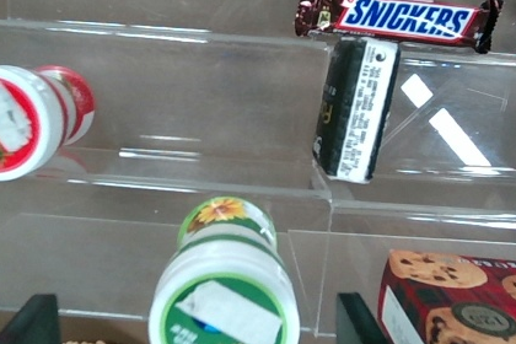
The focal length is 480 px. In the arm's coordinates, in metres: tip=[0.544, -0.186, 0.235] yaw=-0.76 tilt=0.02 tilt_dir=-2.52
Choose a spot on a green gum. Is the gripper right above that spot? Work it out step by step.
Green gum: pixel (225, 313)
Spot straight below the gripper: (201, 283)
Error right in the picture ≈ 0.008 m
Error up in the picture ≈ -0.012 m
Picture right, in the arm's axes = (cos(yaw), sin(yaw)) = (cos(-0.76), sin(-0.76)) = (0.725, -0.689)
Picture up, in the arm's axes = (-sin(yaw), cos(yaw)) = (0.689, 0.725)
Move = error right × picture right + error up × picture up = 0.008 × (0.725, -0.689) + (-0.012) × (0.689, 0.725) = (-0.002, -0.014) m
Target = tip + move = (0.544, -0.186) + (-0.002, -0.014) = (0.542, -0.200) m
Distance to move = √((-0.002)² + (-0.014)²) = 0.014 m
Lined up (within 0.02 m)? 0.014 < 0.02, so yes
